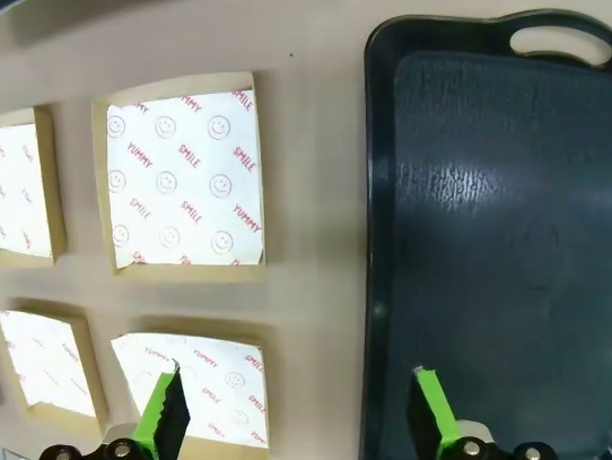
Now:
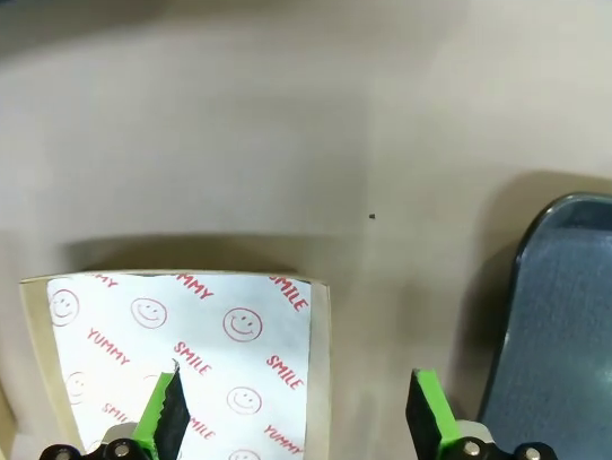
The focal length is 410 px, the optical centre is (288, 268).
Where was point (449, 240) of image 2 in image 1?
[339, 65]
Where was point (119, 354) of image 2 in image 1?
[145, 162]
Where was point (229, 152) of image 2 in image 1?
[212, 31]
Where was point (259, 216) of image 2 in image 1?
[227, 62]
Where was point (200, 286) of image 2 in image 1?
[195, 105]
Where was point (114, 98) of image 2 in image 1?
[154, 13]
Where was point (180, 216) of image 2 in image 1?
[186, 68]
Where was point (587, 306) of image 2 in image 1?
[460, 109]
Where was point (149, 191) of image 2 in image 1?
[170, 57]
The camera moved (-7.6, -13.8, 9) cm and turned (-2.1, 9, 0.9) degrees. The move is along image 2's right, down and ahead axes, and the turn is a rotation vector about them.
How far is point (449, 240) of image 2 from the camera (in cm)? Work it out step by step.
In image 1: (339, 65)
Lens distortion: too large to triangulate
Estimated depth ≈ 16.6 cm
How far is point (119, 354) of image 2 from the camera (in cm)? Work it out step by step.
In image 1: (145, 162)
Lens distortion: too large to triangulate
Estimated depth ≈ 19.4 cm
